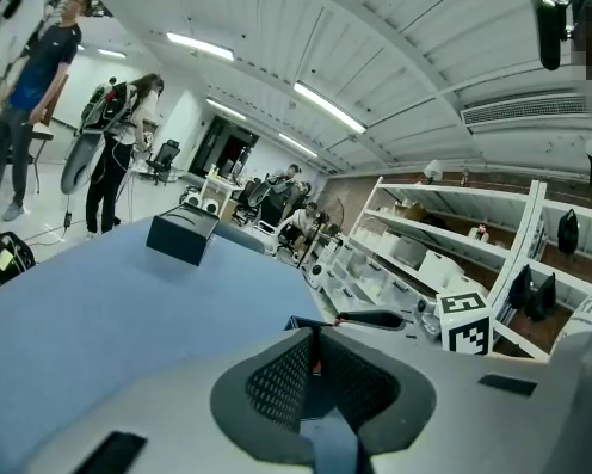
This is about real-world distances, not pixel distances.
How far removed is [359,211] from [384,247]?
7.216 ft

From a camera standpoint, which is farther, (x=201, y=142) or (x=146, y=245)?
(x=201, y=142)

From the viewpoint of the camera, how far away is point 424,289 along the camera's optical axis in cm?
142.4

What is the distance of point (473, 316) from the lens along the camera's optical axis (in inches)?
5.25

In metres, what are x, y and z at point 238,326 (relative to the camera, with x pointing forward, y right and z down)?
(0.317, -0.112, 0.170)

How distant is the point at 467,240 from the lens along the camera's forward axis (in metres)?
1.006

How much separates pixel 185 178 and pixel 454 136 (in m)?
6.496

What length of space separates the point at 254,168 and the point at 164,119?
2.678 m

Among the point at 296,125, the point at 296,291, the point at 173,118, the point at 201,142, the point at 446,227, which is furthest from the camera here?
the point at 201,142

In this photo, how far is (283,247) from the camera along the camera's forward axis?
3.729m

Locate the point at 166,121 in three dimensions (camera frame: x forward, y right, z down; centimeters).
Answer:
(319.5, -291.8, -255.8)

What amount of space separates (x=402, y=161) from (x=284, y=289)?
12.532 feet

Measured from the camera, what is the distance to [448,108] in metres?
1.205

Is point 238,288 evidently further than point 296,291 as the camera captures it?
No

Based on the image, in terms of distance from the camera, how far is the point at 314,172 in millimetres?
5301

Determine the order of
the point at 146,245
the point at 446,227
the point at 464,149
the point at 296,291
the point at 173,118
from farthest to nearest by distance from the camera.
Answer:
the point at 173,118, the point at 464,149, the point at 446,227, the point at 296,291, the point at 146,245

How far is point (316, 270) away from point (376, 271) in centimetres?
114.9

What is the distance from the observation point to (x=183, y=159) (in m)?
4.745

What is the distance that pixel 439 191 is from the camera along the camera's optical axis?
142.1 centimetres

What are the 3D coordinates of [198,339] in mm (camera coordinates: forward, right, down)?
(249, -158, 162)

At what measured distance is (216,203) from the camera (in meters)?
3.161

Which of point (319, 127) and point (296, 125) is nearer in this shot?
point (319, 127)

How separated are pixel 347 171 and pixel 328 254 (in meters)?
3.073
